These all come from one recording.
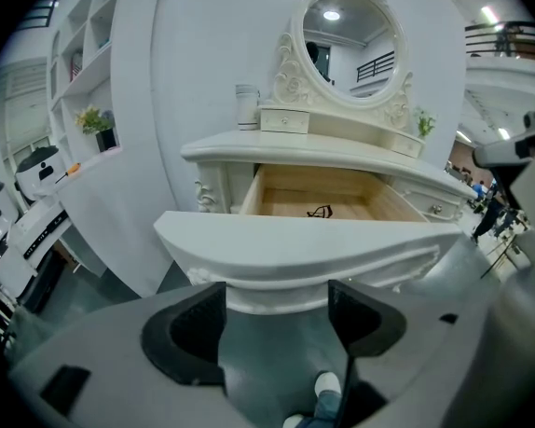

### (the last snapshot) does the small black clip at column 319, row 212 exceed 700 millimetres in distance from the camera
Nope

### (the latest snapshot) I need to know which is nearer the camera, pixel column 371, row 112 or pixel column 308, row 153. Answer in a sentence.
Pretty sure it's pixel column 308, row 153.

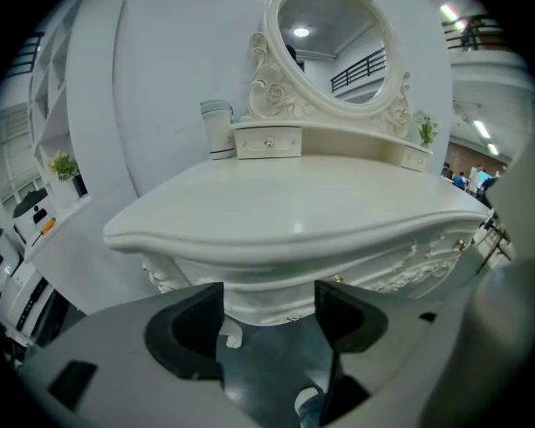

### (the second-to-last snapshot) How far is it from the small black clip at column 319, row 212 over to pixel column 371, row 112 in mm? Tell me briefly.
Roughly 570 millimetres.

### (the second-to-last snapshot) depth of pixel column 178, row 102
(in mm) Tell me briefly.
Roughly 521 millimetres from the viewpoint.

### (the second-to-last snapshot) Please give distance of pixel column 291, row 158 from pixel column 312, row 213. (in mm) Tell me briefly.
Just about 135 millimetres.

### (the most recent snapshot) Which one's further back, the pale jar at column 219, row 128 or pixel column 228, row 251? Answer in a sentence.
The pale jar at column 219, row 128 is further.

